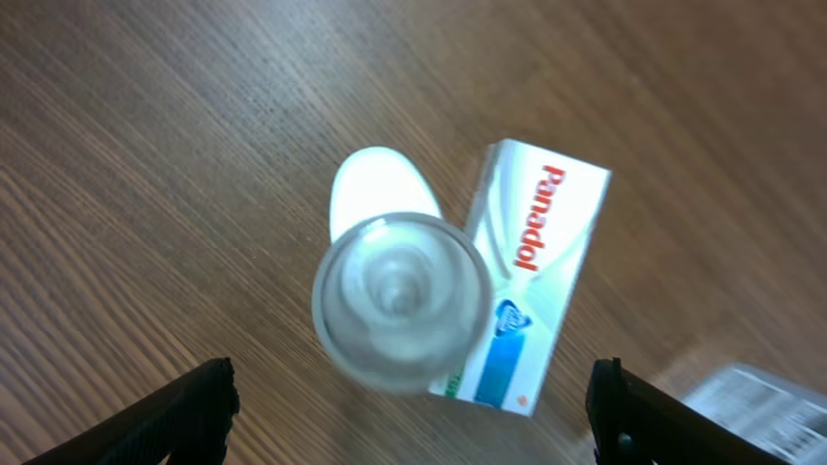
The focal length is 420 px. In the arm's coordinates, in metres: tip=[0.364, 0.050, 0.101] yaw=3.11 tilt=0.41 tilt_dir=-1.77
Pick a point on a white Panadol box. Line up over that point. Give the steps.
White Panadol box: at (540, 191)
Where the gripper would land: (395, 287)
Gap right in the image ≈ 0.064 m
Gap up in the image ≈ 0.048 m
Image right, in the arm's axes = (cos(yaw), sin(yaw)) = (cos(3.11), sin(3.11)) = (-1.000, 0.032)
Image up, in the arm's axes = (-sin(yaw), cos(yaw)) = (-0.032, -1.000)
Move = gap right · image right + gap up · image up = 0.064 · (-1.000, 0.032) + 0.048 · (-0.032, -1.000) = (-0.066, -0.046) m
Target = tip + move = (0.364, 0.050) + (-0.066, -0.046) = (0.298, 0.004) m
Distance to move = √((-0.066)² + (-0.046)²) = 0.080 m
Already lined up (within 0.02 m)? 0.080 ≥ 0.02, so no
